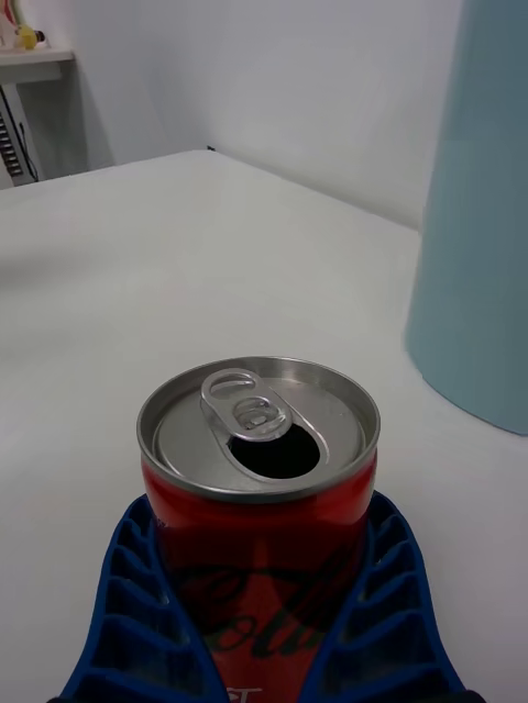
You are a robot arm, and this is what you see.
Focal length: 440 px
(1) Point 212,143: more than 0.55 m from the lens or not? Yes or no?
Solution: Yes.
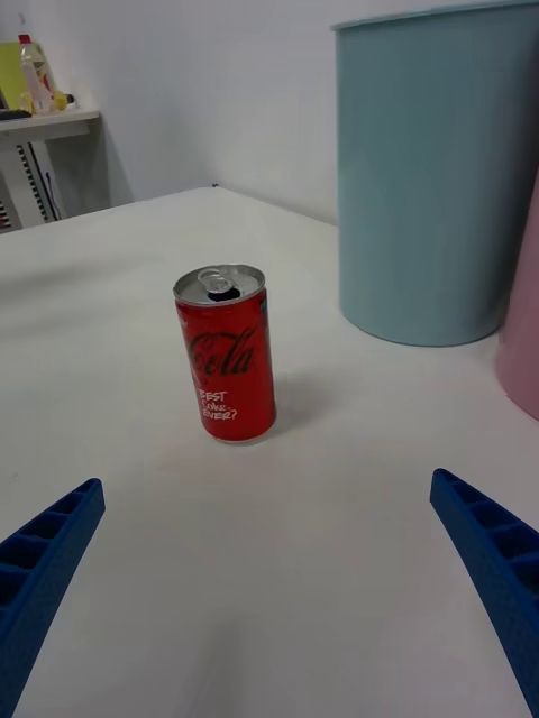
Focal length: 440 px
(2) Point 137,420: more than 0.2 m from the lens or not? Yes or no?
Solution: Yes.
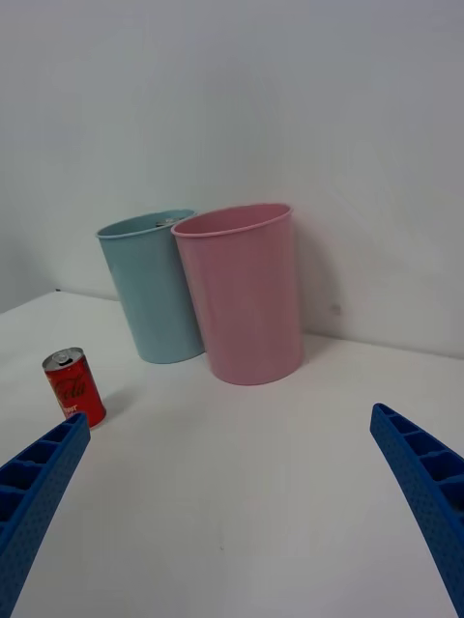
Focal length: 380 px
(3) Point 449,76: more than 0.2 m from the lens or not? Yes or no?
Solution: Yes.
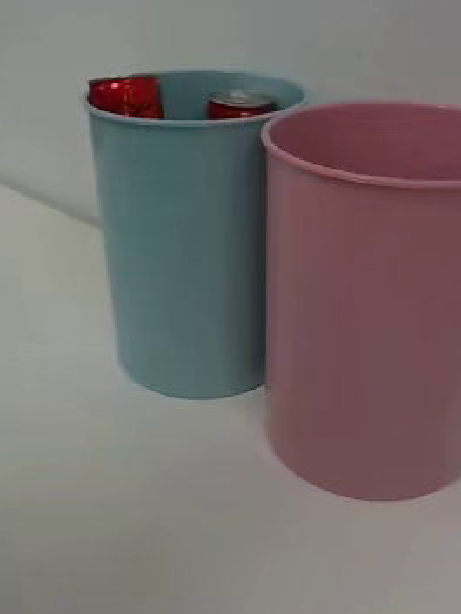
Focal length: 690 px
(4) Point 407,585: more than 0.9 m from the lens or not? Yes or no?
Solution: No.
